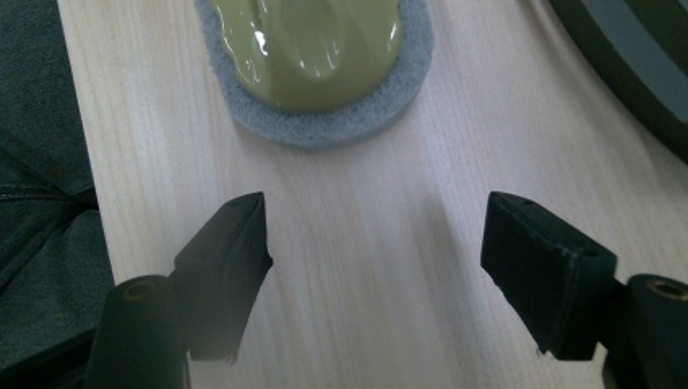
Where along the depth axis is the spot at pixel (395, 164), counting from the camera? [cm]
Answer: The camera is 14.2 centimeters from the spot at pixel (395, 164).
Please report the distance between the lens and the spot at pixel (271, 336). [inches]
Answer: 5.7 inches, roughly.
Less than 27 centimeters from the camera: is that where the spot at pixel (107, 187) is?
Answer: Yes
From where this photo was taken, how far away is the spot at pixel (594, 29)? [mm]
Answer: Approximately 126 millimeters.
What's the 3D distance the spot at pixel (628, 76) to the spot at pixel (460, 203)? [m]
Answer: 0.074 meters
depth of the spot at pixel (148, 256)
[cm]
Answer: It's roughly 15.0 centimeters from the lens.
